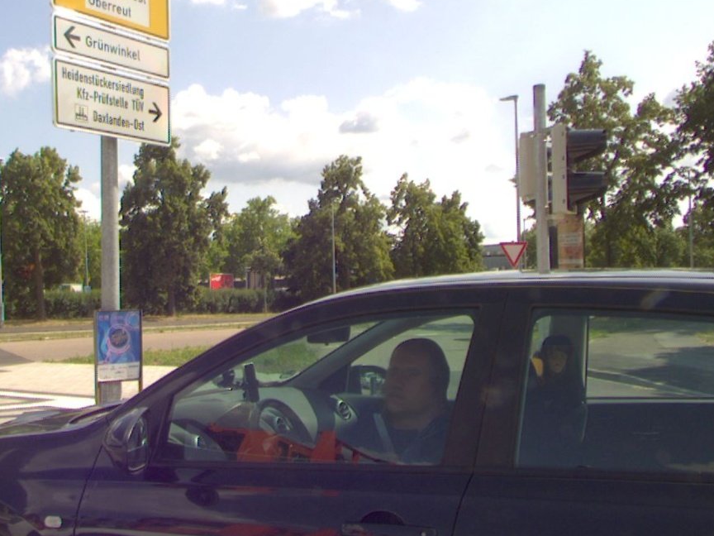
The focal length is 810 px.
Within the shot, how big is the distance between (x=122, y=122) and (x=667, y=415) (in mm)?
8294

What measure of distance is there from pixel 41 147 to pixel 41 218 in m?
5.06

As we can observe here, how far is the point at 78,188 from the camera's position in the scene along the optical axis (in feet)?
149

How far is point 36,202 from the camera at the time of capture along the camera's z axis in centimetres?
4212

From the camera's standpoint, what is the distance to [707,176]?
41273 mm

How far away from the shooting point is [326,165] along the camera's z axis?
70.0 metres

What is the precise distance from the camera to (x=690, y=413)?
3.21m

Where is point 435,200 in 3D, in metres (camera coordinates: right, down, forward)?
(6.82, -5.99, 77.79)

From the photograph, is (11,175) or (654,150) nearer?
(654,150)

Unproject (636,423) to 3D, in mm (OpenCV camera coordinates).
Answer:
(1031, 568, 3291)

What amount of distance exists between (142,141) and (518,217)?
939 inches

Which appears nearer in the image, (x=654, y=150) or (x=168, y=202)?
(x=654, y=150)

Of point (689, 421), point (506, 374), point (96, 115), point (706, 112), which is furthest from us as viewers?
point (706, 112)

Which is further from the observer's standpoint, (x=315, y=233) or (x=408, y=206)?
(x=408, y=206)

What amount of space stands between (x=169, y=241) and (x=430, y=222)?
3179cm

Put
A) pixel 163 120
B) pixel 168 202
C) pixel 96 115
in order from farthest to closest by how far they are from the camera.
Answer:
pixel 168 202
pixel 163 120
pixel 96 115

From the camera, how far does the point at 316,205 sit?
229ft

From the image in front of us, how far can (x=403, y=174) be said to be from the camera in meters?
77.2

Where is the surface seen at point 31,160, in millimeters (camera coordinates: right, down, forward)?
(-17957, -5787, 42698)

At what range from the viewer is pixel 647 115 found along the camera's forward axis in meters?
37.2

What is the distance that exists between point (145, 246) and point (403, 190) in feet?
96.6

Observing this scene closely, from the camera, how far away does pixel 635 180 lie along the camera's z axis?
40.0 metres

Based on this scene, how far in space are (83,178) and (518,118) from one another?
81.9 feet
